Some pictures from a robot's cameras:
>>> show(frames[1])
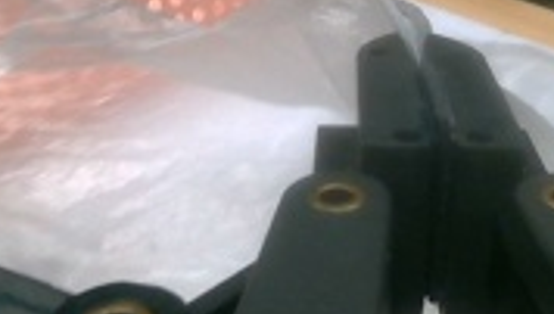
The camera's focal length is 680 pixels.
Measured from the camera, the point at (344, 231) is 2.6 inches away.
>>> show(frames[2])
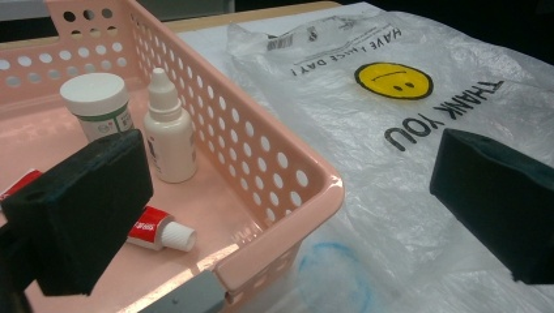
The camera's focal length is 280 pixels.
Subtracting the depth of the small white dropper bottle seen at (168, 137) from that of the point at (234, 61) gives 6.9 inches.
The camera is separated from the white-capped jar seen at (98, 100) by 7.5 inches.
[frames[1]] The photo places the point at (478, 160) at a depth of 3.0 inches.
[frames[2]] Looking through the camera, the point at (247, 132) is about 6.5 inches away.
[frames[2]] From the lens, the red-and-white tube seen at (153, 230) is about 6.4 inches away.
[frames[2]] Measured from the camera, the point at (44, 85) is 10.3 inches away.
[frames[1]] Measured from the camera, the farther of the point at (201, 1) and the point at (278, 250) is the point at (201, 1).
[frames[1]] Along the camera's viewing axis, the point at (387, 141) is 3.1 inches out.
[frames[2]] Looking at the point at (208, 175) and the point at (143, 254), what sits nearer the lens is the point at (143, 254).
